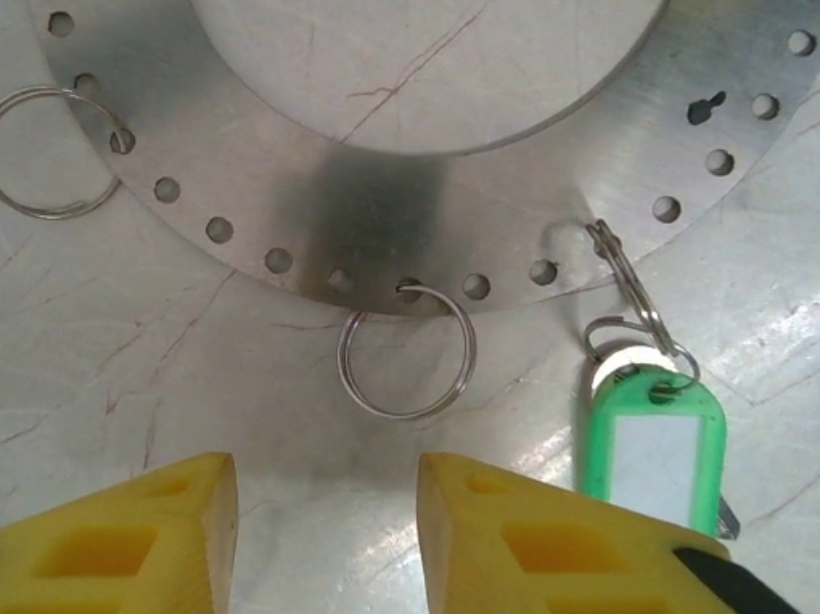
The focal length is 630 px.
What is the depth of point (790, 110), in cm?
10.3
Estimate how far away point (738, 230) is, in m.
0.105
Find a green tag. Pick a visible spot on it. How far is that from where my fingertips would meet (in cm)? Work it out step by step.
Where the fingertips would meet: at (325, 488), depth ≈ 9.3 cm
Green tag: at (656, 455), depth ≈ 10.6 cm
Ahead = object depth - fingertip depth = 10.6 - 9.3 = 1.3 cm
Right of the fingertips ≈ 5.6 cm
Down from the fingertips ≈ 0.0 cm
Distance = √(ahead² + right² + down²) = √(1.3² + 5.6² + 0.0²) = 5.7 cm
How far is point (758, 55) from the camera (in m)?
0.103
